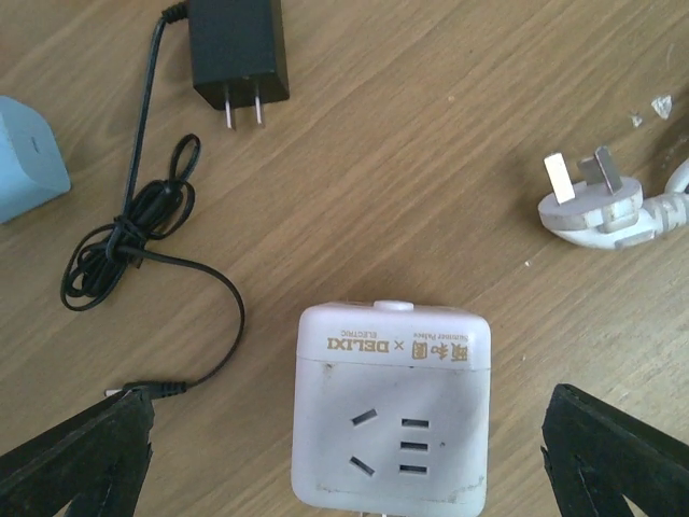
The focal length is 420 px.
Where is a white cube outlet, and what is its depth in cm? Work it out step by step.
Position in the image: (393, 415)
Opposite edges: (294, 405), (489, 413)
Size in the image = √((489 - 294)² + (413 - 405)²) = 195 px
True size ≈ 5.5 cm
Distance from the camera = focal length × true size / size in the image = 420 × 5.5 / 195 = 11.8 cm
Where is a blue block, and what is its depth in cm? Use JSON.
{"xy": [27, 156], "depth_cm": 17.5}
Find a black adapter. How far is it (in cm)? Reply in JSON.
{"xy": [238, 49], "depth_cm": 16.3}
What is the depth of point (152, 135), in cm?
19.2
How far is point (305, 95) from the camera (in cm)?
18.5
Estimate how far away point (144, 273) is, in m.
0.188
